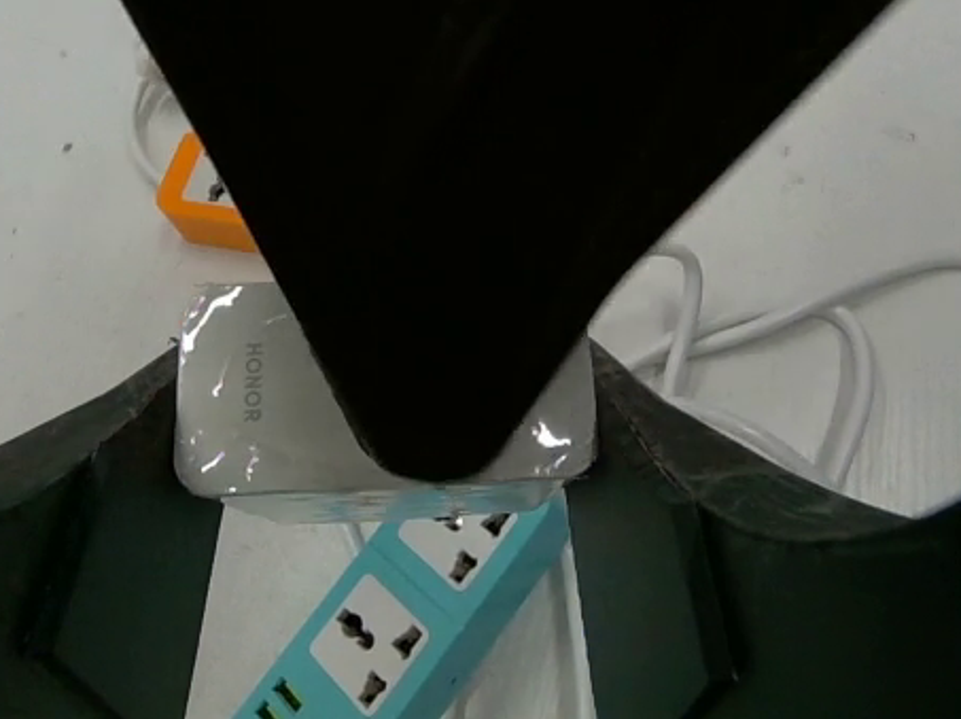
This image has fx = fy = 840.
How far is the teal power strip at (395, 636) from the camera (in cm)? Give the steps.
Real size ≈ 5.6 cm
Edges: (332, 590), (462, 686)
Size in the image = sqrt((462 - 332)^2 + (686 - 590)^2) = 162 px
Distance from the camera = focal length * real size / size in the image = 840 * 5.6 / 162 = 29.0 cm
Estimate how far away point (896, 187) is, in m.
0.371
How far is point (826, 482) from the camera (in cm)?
31.8
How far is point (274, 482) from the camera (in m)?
0.105
